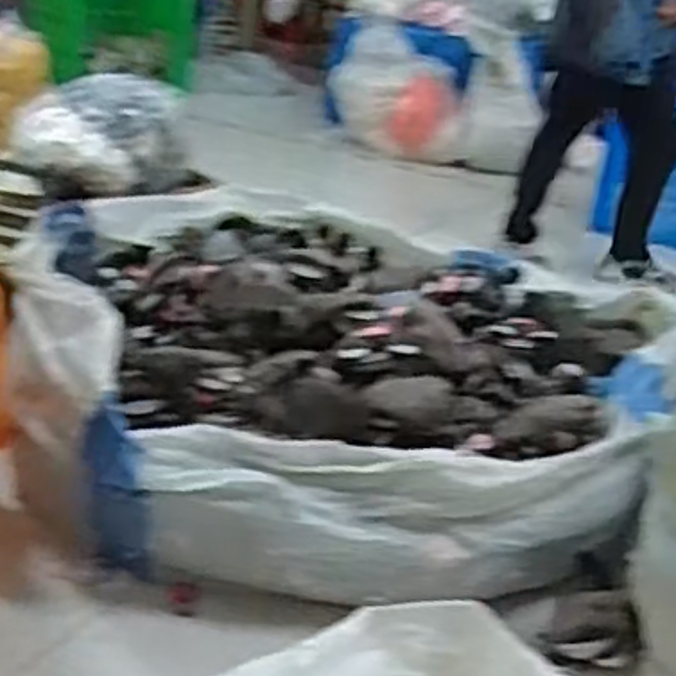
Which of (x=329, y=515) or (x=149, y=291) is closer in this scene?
(x=329, y=515)

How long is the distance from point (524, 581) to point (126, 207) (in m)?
1.122

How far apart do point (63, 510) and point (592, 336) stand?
1.005 metres

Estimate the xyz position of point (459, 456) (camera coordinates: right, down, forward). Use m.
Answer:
(0.195, 0.189, 1.623)

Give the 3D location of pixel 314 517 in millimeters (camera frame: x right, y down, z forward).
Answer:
(-34, 263, 1487)

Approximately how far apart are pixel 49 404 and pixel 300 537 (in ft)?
1.431

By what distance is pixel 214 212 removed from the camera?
2280mm

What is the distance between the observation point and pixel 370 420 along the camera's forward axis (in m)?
1.707

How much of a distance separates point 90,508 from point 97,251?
0.699 m

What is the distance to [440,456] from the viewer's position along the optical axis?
163.9 centimetres

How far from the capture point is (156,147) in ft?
8.433

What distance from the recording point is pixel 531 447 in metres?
1.710

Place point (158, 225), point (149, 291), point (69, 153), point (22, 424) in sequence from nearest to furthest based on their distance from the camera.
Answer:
point (22, 424) < point (149, 291) < point (158, 225) < point (69, 153)

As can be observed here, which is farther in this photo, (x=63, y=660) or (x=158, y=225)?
(x=158, y=225)

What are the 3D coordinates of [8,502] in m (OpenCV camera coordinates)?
(-0.565, 0.283, 1.738)

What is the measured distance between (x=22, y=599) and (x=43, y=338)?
0.411 meters

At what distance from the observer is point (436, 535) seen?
5.000 ft

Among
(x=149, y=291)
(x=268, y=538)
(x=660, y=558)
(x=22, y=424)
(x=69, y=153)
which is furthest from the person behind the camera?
(x=69, y=153)

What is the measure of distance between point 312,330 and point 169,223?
0.555 meters

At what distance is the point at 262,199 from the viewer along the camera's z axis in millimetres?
2383

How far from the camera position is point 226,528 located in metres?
1.502

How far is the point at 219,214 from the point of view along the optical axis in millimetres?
2275

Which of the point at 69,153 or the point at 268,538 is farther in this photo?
the point at 69,153
